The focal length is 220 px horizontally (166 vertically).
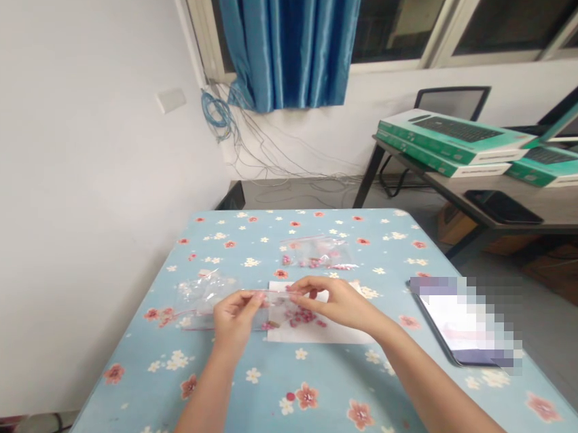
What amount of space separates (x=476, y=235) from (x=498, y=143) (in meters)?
0.34

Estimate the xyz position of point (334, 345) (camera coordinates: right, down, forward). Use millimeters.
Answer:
(66, 260, 324)

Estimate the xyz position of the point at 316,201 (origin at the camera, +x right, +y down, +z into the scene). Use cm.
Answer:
(21.4, -16.3, 183.6)

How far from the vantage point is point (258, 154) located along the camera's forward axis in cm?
194.0

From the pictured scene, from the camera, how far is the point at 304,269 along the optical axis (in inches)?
17.48

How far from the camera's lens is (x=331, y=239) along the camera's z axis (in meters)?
0.52

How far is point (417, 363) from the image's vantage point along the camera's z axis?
0.777ft

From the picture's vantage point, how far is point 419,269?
0.45m

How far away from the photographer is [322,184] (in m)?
2.10

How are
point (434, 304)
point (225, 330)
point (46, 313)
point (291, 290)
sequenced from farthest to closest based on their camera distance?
1. point (46, 313)
2. point (434, 304)
3. point (291, 290)
4. point (225, 330)

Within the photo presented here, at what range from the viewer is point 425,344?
33.5cm

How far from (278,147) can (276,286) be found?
177.5 cm

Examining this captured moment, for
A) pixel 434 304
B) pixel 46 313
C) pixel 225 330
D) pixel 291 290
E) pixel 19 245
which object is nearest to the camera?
pixel 225 330

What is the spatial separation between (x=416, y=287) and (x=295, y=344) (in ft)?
0.82

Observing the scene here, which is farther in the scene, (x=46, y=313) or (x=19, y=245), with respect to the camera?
(x=19, y=245)

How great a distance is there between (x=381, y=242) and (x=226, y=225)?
383mm

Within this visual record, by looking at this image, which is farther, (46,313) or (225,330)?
(46,313)

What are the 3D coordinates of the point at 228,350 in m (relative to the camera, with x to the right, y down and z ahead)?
(-0.076, 0.223, 0.252)

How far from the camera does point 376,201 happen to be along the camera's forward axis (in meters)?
1.90

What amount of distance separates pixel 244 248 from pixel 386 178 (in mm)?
1959

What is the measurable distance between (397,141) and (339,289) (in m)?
0.87

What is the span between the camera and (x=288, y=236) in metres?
0.53
